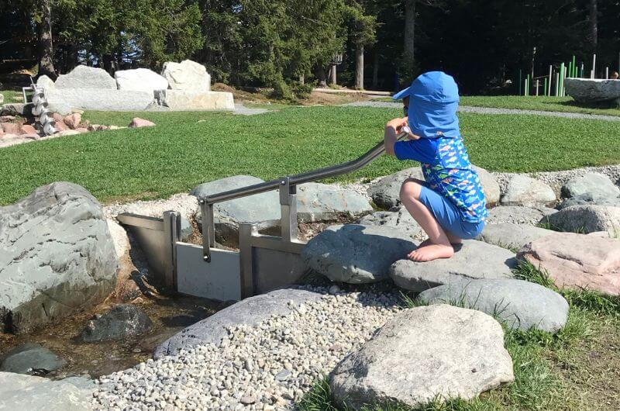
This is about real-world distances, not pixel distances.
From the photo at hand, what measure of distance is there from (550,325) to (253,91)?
24006 mm

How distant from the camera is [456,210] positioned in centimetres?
428

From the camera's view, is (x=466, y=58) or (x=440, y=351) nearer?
(x=440, y=351)

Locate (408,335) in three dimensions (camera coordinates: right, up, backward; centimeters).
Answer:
(48, -63, -330)

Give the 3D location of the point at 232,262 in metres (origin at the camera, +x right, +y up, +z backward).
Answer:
(-0.71, -0.52, -6.28)

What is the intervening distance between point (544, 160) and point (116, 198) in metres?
6.06

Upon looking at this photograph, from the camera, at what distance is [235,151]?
11.2 meters

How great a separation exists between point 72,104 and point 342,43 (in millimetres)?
13920

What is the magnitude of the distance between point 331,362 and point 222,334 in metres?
0.89

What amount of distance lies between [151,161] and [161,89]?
1025 cm

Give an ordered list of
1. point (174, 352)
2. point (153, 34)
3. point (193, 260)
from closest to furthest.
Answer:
point (174, 352), point (193, 260), point (153, 34)

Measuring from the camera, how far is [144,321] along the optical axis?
580 cm

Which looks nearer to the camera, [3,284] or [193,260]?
[3,284]

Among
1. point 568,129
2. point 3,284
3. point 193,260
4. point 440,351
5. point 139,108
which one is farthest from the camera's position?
point 139,108

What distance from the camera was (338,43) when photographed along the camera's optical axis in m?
27.7

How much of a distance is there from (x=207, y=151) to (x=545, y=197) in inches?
213

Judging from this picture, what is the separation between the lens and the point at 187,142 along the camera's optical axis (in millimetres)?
12055

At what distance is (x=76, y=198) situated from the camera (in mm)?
6211

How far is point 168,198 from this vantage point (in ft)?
26.6

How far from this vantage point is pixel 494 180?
8.56m

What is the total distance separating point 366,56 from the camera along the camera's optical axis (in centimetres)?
3925

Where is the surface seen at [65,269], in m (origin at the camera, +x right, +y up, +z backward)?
(-2.11, -0.55, -5.92)

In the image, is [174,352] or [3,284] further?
[3,284]
